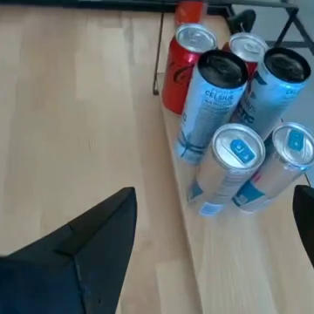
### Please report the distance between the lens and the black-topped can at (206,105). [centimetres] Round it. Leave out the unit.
29

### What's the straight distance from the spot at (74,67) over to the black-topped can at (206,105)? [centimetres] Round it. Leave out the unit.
34

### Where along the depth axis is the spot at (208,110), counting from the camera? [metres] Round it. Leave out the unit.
0.29

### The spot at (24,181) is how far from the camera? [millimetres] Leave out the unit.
415

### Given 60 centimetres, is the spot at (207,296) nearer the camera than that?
Yep.

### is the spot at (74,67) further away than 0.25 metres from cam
Yep.

